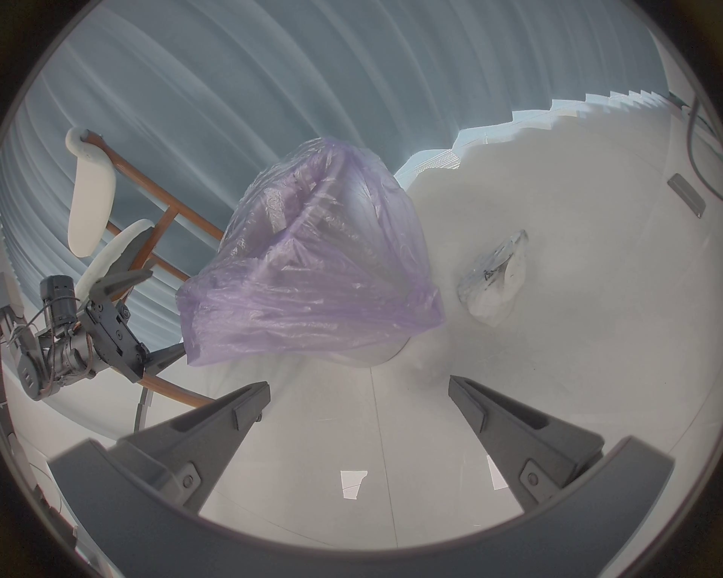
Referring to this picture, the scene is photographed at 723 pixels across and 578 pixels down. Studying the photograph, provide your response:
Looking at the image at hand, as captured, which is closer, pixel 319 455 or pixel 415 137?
pixel 319 455

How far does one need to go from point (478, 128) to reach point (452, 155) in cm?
15.3

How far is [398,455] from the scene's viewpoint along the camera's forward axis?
18.9 cm

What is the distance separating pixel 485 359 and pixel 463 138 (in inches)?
24.16

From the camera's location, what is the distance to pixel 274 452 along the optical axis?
0.261m

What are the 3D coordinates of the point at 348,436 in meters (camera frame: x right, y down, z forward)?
(-0.018, 0.207, 0.235)

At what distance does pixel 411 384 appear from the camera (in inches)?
9.28

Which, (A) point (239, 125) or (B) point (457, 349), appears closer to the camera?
(B) point (457, 349)

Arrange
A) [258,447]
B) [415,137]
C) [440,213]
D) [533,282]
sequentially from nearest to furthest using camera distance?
[533,282] < [258,447] < [440,213] < [415,137]

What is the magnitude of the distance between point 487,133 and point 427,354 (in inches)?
25.31

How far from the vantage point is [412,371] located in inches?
9.66

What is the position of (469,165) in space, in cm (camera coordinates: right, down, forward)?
(26.9, -30.9, 39.5)

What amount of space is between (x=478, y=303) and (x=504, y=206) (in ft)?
0.686

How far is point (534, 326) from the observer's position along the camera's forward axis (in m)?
0.186

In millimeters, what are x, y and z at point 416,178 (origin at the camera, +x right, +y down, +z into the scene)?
(162, -322, 510)

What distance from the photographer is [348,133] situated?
0.413 metres

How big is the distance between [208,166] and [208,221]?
0.534ft

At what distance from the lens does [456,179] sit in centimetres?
40.1

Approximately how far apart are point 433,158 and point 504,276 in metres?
0.505

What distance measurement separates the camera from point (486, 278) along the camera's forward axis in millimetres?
204

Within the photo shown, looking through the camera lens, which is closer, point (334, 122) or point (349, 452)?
point (349, 452)

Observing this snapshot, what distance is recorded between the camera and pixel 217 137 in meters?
0.381

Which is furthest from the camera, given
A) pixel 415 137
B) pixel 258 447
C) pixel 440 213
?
pixel 415 137
